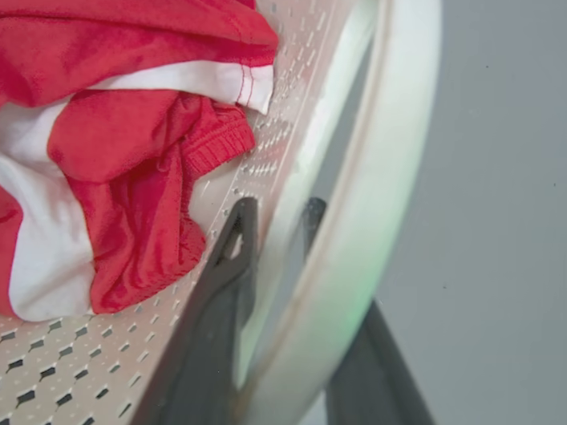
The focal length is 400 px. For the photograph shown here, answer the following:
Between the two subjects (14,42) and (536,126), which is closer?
(14,42)

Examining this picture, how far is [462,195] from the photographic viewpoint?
470mm

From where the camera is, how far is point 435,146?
1.539 feet

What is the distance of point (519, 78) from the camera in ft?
1.607

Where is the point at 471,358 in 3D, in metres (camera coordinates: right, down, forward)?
(0.216, 0.168, 0.465)

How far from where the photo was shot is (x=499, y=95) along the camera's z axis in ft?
1.595

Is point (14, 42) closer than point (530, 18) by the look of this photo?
Yes

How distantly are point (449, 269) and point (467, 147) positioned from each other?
14.9cm

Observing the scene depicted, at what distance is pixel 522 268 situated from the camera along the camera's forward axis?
18.75 inches

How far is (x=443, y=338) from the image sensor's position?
0.460 metres

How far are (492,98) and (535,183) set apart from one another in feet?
0.386

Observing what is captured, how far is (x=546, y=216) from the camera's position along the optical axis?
48.2 cm

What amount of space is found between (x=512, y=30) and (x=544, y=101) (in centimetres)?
10.1

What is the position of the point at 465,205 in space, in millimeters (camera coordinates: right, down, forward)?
(215, -9, 470)

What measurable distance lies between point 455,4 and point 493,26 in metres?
0.057

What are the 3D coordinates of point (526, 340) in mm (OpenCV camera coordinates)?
(286, 151, 476)

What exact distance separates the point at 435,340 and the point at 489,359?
0.241 feet

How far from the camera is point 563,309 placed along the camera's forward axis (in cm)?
48.1

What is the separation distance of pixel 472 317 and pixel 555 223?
6.14 inches

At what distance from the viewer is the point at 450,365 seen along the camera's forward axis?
0.460 m
